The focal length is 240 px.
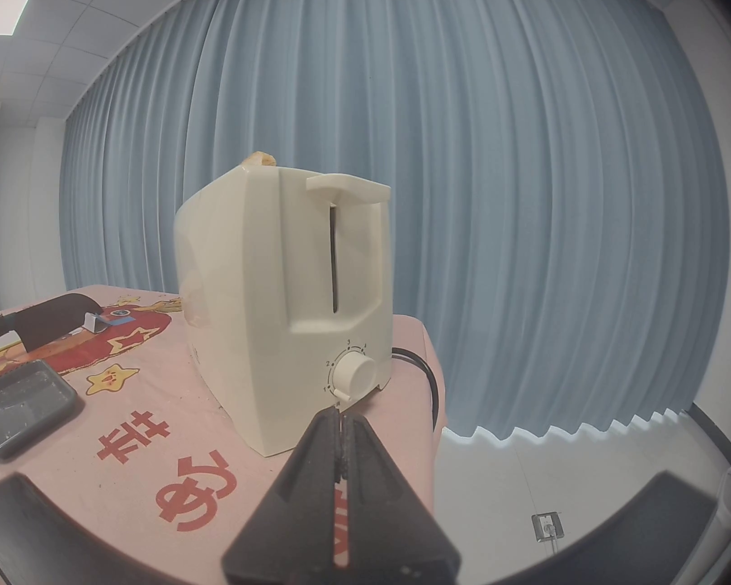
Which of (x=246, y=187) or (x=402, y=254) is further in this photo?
(x=402, y=254)

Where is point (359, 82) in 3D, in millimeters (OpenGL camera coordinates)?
(-5, 800, -708)

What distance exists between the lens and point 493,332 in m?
0.861

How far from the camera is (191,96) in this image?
80.3cm

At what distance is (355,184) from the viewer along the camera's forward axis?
10.4 cm

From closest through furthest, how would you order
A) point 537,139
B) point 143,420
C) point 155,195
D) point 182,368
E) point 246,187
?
point 246,187 → point 143,420 → point 182,368 → point 537,139 → point 155,195

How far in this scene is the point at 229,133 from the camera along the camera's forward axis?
0.826 meters

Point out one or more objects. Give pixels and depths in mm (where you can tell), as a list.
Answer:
- toaster (271, 306): 104 mm
- bread (259, 159)

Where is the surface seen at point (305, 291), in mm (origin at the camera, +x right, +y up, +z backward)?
(-31, 1, -120)

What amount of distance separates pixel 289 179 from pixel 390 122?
79.4cm

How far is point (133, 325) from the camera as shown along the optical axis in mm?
275

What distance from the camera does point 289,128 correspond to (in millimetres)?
756

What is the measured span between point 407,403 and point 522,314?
2.873 feet

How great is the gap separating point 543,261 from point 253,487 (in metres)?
1.016

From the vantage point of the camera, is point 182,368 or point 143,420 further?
point 182,368

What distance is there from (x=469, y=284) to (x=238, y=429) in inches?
34.49

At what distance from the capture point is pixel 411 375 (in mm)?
216

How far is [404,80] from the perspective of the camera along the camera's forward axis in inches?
25.93
